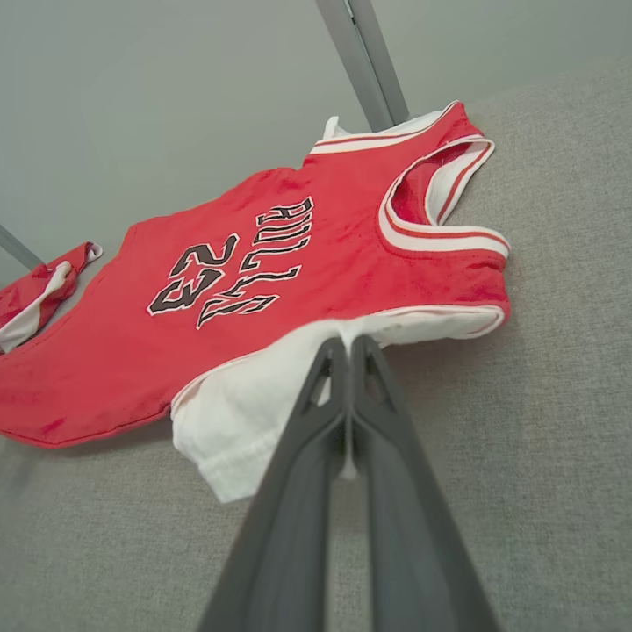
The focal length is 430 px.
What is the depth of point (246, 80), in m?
0.697
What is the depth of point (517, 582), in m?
0.150
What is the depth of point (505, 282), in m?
0.224
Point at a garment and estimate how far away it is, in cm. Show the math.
Position in the image: (319, 255)
Edge pixels: (65, 445), (483, 162)
Size in the image = √((483 − 65)² + (445 − 162)²) = 505 px
Actual size ≈ 34.3 cm
Depth = focal length × actual size / size in the image = 430 × 34.3 / 505 = 29.2 cm
